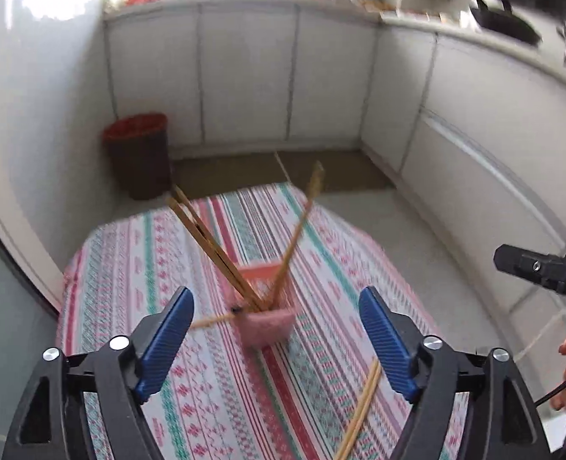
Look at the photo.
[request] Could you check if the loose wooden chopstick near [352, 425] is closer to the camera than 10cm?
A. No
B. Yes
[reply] A
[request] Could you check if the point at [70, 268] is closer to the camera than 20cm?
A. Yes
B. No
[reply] B
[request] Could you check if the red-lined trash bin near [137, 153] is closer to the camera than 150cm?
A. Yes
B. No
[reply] A
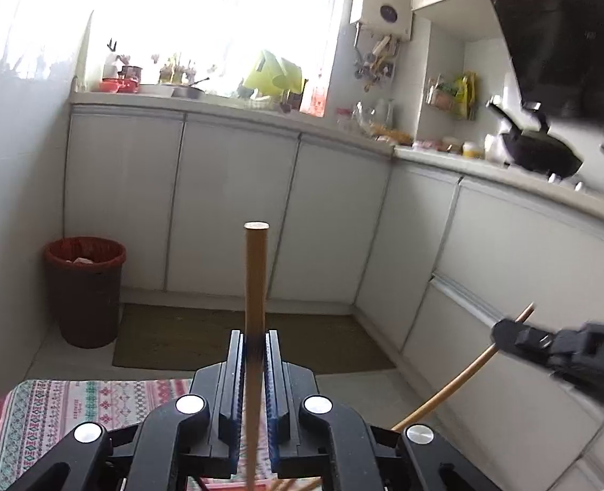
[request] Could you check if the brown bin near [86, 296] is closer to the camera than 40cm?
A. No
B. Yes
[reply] A
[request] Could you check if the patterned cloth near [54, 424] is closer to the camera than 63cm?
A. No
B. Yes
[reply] B
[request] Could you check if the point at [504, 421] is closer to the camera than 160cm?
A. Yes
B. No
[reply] A
